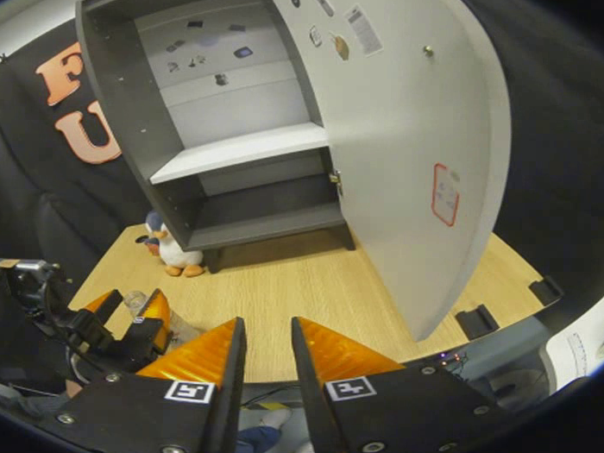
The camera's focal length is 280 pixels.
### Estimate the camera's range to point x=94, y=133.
The depth is 788 mm.

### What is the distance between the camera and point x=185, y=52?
Maybe 582 mm.

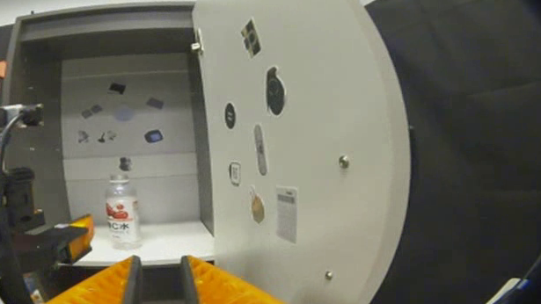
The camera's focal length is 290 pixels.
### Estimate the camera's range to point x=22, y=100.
The depth is 378 mm.

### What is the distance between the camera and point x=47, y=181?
Maybe 510 mm.

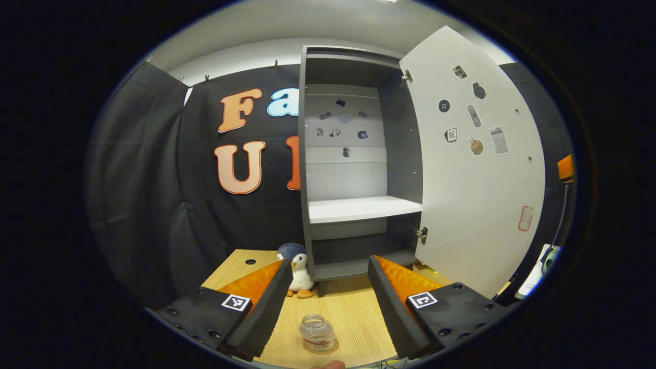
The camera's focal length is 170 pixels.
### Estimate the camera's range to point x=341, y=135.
The depth is 684 mm.

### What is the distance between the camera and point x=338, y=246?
Maybe 607 mm.

